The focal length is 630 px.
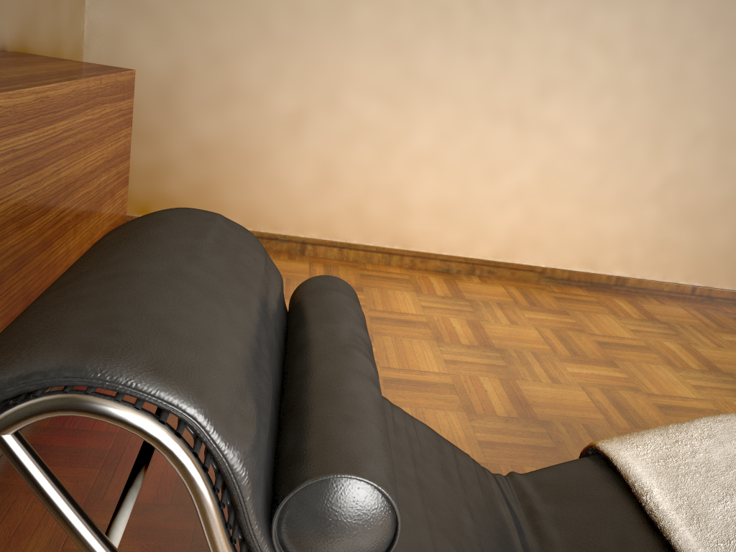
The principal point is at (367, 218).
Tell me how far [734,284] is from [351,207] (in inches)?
89.7

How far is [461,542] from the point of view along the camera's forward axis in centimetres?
96

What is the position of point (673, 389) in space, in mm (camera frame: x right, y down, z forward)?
(1209, 678, 2516)

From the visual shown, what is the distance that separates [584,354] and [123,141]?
2040 millimetres

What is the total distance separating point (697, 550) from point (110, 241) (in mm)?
1027

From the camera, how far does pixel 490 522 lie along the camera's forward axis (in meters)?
1.08

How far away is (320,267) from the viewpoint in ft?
10.6

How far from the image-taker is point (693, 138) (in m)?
3.41

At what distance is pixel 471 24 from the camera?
124 inches

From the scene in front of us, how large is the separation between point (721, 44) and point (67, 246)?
10.6 ft

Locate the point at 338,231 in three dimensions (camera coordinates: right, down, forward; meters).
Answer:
(-0.15, 0.06, 3.37)

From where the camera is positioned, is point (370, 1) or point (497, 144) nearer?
point (370, 1)

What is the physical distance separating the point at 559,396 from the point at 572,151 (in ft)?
4.93

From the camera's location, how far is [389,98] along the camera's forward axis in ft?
10.5

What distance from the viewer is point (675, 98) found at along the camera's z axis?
3.34 m

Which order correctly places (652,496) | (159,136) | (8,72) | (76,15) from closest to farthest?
(652,496) < (8,72) < (76,15) < (159,136)

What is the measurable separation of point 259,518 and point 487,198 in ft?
9.50

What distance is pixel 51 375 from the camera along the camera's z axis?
1.84ft

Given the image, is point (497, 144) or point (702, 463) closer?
point (702, 463)

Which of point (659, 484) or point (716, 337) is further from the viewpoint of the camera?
point (716, 337)

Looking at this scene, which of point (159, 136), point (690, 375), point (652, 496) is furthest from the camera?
point (159, 136)

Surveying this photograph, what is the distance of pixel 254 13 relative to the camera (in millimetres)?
3035

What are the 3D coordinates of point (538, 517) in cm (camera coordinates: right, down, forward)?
(31, 55, 117)
